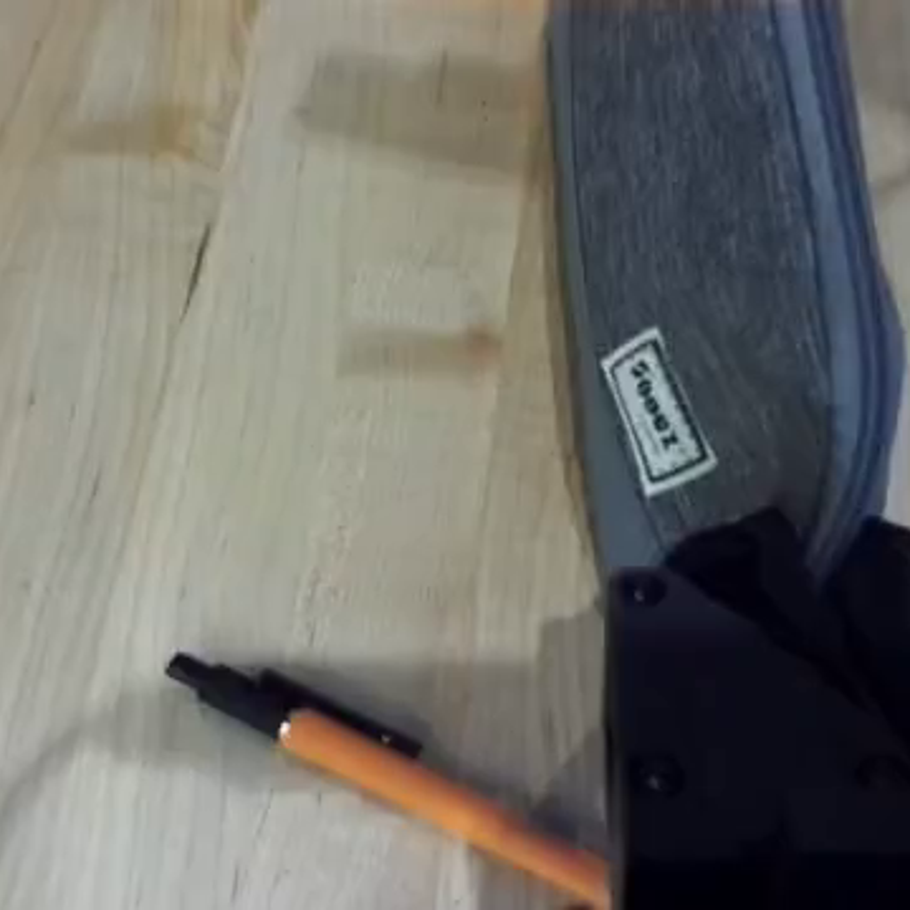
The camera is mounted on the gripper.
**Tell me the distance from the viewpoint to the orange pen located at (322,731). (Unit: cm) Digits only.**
22.1

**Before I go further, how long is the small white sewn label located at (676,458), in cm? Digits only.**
3.8

